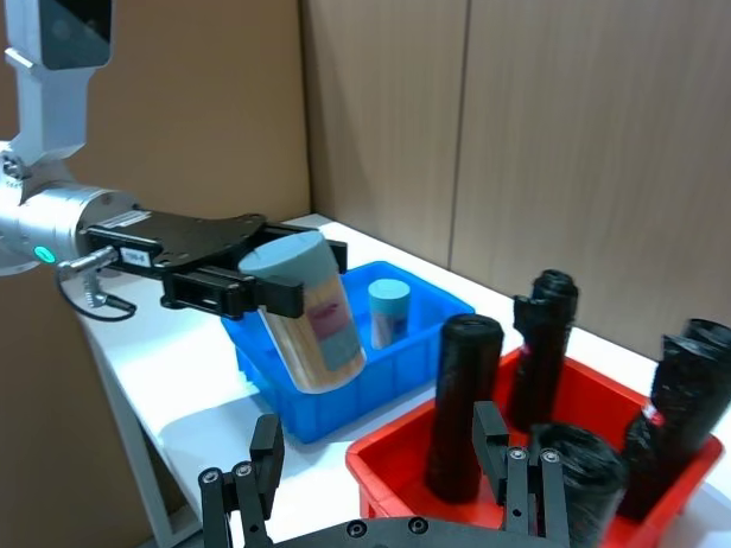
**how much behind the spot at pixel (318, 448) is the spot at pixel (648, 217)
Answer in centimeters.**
The gap is 8.3 cm.

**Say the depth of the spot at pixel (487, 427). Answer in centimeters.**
Its depth is about 14.7 cm.

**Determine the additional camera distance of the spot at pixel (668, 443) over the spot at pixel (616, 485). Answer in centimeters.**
by 12.8 cm

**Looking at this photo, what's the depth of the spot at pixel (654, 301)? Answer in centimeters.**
The spot at pixel (654, 301) sits about 54.3 cm away.

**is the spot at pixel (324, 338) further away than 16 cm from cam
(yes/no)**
yes

